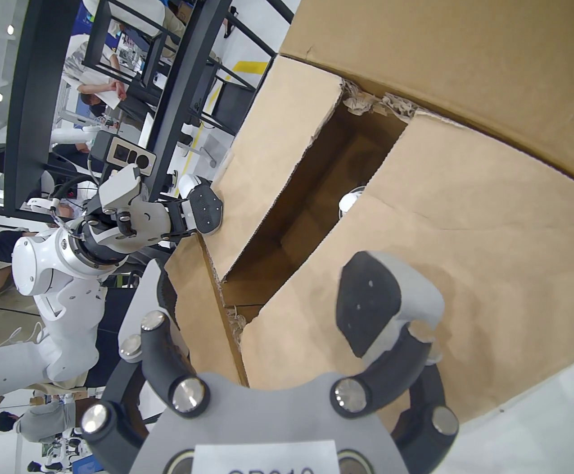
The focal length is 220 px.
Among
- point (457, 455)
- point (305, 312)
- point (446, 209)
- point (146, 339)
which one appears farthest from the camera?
point (457, 455)

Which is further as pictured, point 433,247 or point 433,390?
point 433,247

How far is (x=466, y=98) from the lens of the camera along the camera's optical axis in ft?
0.30

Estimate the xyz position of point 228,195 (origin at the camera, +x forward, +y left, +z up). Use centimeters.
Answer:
(25.5, 7.0, 4.7)

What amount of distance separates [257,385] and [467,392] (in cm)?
13.8

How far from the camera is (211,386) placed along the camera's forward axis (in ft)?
0.20

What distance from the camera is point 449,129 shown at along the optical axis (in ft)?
0.33

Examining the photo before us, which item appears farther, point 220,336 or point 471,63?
point 220,336

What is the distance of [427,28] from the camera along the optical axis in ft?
0.34

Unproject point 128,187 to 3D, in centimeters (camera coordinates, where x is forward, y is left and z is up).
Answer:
(16.5, 12.4, 3.8)

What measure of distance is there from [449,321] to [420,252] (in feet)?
0.10

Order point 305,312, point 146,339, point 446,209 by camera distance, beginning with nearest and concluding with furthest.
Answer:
point 146,339
point 446,209
point 305,312

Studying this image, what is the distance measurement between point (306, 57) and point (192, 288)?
26.8 centimetres

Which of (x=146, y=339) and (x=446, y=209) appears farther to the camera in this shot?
(x=446, y=209)

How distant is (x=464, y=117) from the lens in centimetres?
9.4

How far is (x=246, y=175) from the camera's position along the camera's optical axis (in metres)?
0.23

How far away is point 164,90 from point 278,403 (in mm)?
942

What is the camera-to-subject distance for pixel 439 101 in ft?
0.33

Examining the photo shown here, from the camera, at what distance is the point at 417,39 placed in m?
0.11

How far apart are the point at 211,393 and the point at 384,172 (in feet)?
0.41

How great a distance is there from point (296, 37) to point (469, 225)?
0.22m

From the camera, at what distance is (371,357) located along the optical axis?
74 millimetres

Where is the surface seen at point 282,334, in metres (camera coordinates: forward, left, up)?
(0.158, 0.004, -0.070)
